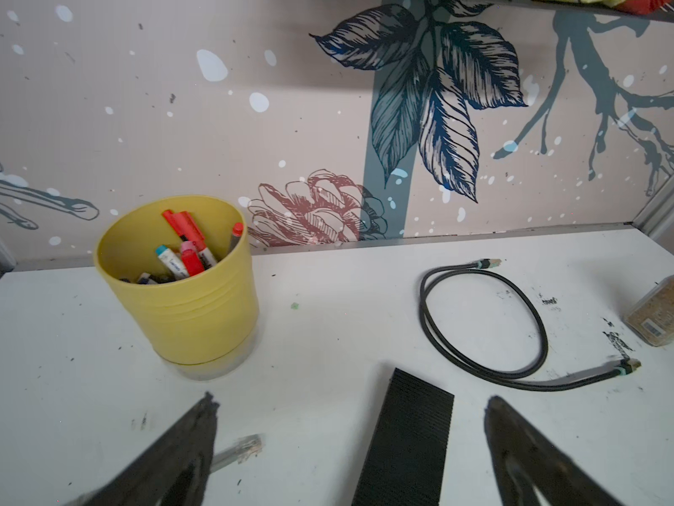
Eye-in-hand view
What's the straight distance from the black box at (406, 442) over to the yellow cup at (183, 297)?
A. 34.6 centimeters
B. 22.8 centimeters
B. 22.8 centimeters
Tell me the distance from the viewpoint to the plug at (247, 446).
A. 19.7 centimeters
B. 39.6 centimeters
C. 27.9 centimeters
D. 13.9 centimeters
C. 27.9 centimeters
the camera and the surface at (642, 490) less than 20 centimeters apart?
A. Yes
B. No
B. No
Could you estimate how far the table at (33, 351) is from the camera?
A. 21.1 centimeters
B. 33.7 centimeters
B. 33.7 centimeters
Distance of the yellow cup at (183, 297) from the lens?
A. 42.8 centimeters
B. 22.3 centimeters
B. 22.3 centimeters
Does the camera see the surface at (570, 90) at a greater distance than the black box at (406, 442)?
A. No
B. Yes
B. Yes
